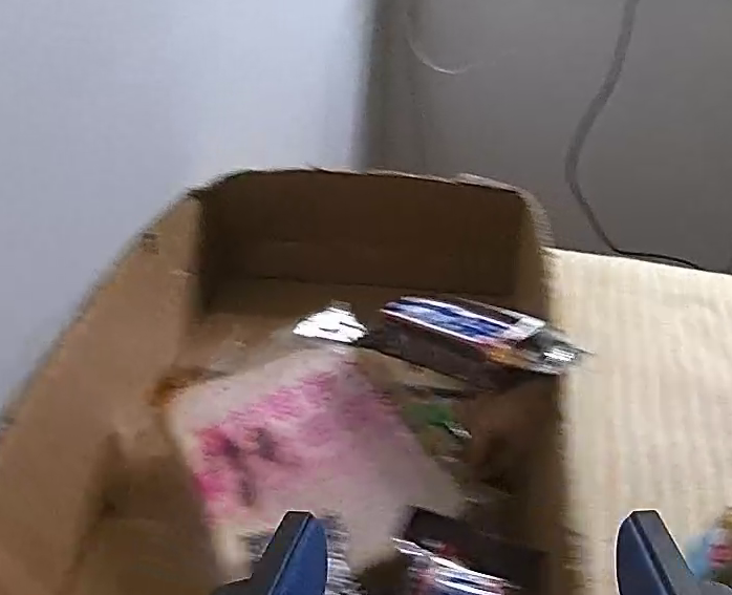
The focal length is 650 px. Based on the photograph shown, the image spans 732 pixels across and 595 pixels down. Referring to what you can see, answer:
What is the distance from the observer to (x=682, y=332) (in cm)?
30.1

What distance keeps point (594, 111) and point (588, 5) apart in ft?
0.349

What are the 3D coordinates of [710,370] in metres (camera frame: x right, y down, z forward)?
(0.164, 0.033, 0.276)

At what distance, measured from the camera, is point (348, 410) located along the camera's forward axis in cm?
20.6

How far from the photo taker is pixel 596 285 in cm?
33.5

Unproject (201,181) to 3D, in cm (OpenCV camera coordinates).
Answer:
(-8.6, -6.1, 32.6)

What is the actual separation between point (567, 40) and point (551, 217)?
18.8cm

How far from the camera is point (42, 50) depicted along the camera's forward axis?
19.4 cm

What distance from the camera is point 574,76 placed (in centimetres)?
57.2

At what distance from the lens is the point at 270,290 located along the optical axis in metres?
0.334

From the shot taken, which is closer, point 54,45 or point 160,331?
point 54,45

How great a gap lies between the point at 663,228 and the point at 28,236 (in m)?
0.607

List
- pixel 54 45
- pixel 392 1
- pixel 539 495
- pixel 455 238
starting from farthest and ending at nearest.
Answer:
pixel 392 1 → pixel 455 238 → pixel 54 45 → pixel 539 495

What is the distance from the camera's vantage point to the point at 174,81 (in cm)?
28.4

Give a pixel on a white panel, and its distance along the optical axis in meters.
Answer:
[13,29], 0.177 meters

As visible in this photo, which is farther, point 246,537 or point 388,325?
point 388,325

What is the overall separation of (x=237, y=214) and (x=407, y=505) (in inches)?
7.79

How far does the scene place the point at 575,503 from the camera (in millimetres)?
151
